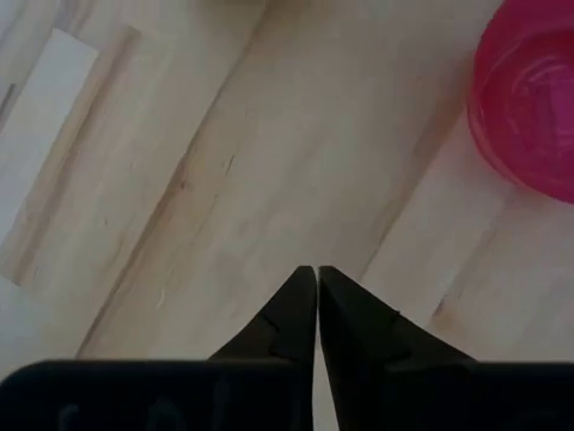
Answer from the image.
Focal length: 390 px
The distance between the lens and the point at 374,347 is 6.2 centimetres.
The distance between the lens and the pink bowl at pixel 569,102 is 22.0 centimetres.
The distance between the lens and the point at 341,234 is 24.5 centimetres.
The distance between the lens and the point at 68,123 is 27.5 centimetres.
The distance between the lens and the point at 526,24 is 21.7 centimetres.
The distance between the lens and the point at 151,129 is 26.4 centimetres.
